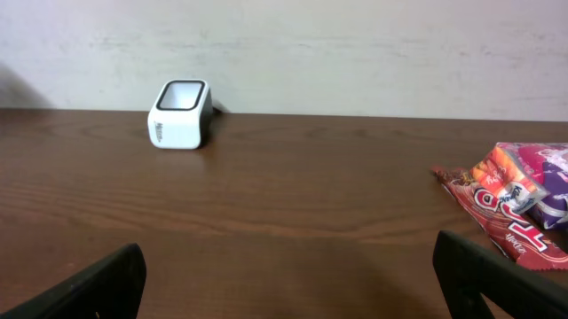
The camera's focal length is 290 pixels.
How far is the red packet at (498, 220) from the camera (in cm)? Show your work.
Real size ≈ 3.7 cm
Opposite edges: (487, 234), (509, 208)
Size in pixels = √((509 − 487)² + (234 − 208)²) = 34 px
Depth = focal length × real size ÷ size in pixels = 290 × 3.7 ÷ 34 = 31.6 cm
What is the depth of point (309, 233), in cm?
32.7
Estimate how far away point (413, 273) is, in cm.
28.2
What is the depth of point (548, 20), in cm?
47.2
